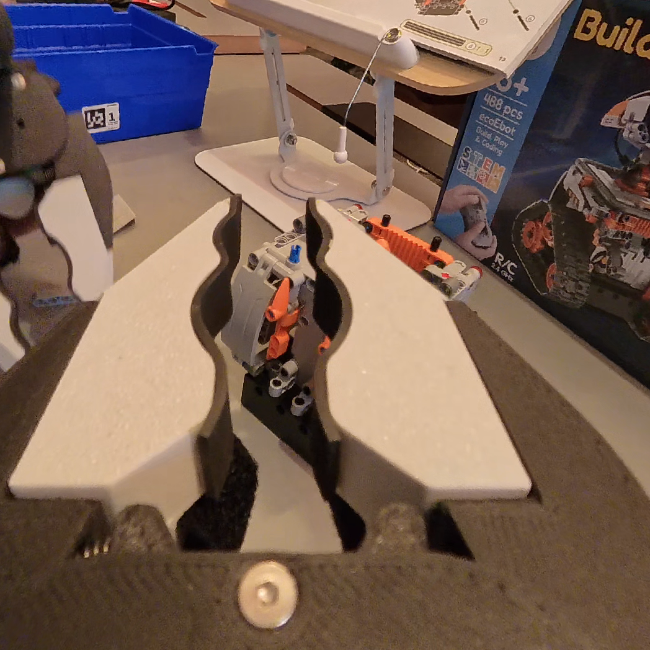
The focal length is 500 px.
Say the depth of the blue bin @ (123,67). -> Relative to the camera, the blue bin @ (123,67) sits at a depth of 18.0 inches.
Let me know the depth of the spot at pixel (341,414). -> The spot at pixel (341,414) appears at a camera distance of 3.0 inches.
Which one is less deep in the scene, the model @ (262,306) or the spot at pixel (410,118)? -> Between the model @ (262,306) and the spot at pixel (410,118), the lens is nearest to the model @ (262,306).
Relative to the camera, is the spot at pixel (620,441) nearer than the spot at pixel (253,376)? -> No.
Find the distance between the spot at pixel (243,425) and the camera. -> The image puts the spot at pixel (243,425) at a depth of 11.4 inches.
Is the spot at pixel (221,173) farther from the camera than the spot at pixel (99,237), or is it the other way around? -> Out of the spot at pixel (221,173) and the spot at pixel (99,237), the one further from the camera is the spot at pixel (221,173).
